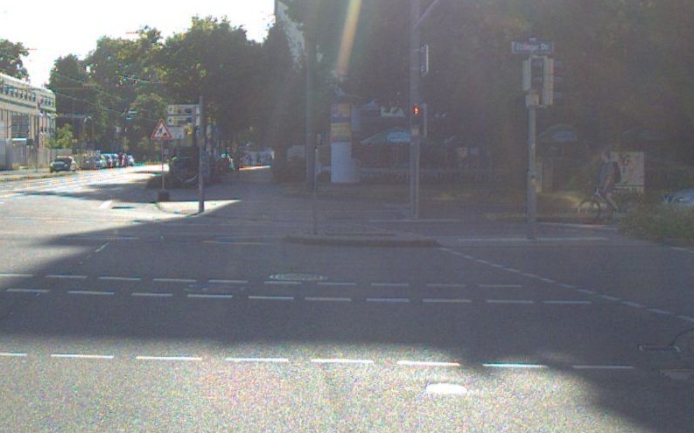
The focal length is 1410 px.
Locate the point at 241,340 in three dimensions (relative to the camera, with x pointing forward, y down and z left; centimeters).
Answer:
(1251, 104, 93)

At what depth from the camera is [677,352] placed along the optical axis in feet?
40.2

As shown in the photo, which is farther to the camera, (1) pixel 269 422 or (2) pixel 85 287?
(2) pixel 85 287

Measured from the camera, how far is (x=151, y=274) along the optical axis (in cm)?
1894

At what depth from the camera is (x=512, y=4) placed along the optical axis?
43.5 metres

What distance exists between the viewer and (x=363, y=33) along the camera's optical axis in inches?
2018

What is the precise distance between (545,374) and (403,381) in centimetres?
133

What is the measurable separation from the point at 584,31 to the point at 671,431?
35.4 m

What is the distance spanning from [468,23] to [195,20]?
35300 mm

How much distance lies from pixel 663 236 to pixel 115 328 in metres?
14.0

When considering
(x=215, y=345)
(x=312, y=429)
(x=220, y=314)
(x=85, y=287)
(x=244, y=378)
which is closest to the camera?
(x=312, y=429)

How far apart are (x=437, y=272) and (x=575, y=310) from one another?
14.6 feet

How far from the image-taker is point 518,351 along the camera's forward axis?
12205 mm

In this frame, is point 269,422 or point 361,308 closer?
point 269,422

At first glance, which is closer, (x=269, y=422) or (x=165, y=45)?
(x=269, y=422)

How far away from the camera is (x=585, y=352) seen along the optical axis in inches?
483

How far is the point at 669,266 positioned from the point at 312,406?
1229 cm

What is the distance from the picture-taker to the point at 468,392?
9.99m

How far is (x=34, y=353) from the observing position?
37.1 ft

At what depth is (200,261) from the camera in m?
21.1

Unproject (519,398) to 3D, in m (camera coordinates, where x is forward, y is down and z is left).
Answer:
(9.82, 1.19, -1.18)

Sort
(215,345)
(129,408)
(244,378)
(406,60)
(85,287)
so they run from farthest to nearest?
(406,60), (85,287), (215,345), (244,378), (129,408)

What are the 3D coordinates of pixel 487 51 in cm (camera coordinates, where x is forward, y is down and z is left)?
(4345, -485, -433)
